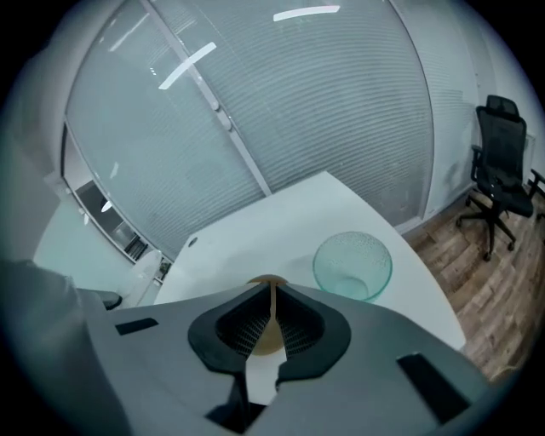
As seen in the photo, which lies farther from the camera: the spot at pixel <387, 175> or the spot at pixel <243, 239>? Tell me briefly. -> the spot at pixel <387, 175>
Does the spot at pixel <173, 129> fall at a range of less than 32 cm from the camera? (yes/no) -> No.
Tell me if the spot at pixel <261, 237> is nearer to the camera than 80 cm. (yes/no) -> Yes.
Along the viewing direction, how far away is the spot at pixel <210, 208>? A rough figure will do. Tell me briefly. -> About 70 cm from the camera.
What's the z-distance of the spot at pixel <290, 164> from the camera? A rough figure will do. Tell me briefly. -> 57 cm, roughly.
distance from camera to the spot at pixel <381, 226>? A rough figure will do. Tell me briefly. -> 21 cm or so.
